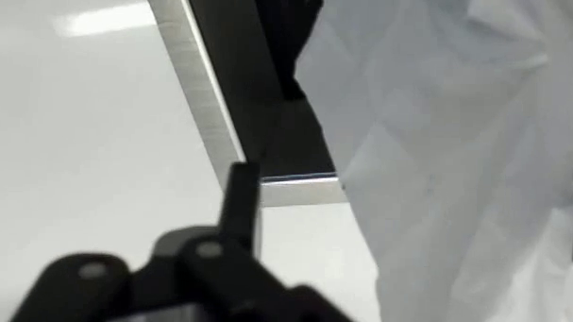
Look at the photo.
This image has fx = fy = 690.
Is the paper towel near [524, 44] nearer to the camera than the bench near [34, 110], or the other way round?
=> paper towel
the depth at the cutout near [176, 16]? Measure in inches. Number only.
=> 12.0
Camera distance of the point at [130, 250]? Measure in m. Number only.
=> 0.418
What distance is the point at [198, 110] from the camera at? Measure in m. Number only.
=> 0.337
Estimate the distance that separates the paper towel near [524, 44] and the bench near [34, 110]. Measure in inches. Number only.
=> 11.0
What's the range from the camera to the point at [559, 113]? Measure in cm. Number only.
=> 15.4
